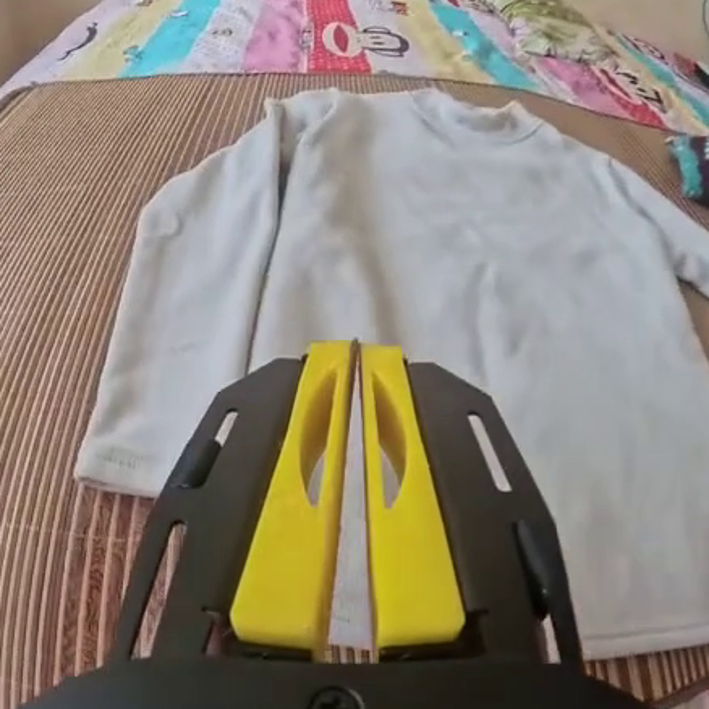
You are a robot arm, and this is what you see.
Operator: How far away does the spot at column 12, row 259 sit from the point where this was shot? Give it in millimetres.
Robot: 454
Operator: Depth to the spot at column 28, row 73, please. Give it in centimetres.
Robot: 77.3
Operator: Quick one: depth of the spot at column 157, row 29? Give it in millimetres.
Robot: 922
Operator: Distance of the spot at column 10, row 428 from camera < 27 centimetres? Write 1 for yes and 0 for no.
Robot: 0
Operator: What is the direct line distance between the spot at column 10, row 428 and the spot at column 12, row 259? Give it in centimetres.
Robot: 23.4
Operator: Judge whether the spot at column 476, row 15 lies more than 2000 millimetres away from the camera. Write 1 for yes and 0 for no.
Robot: 0
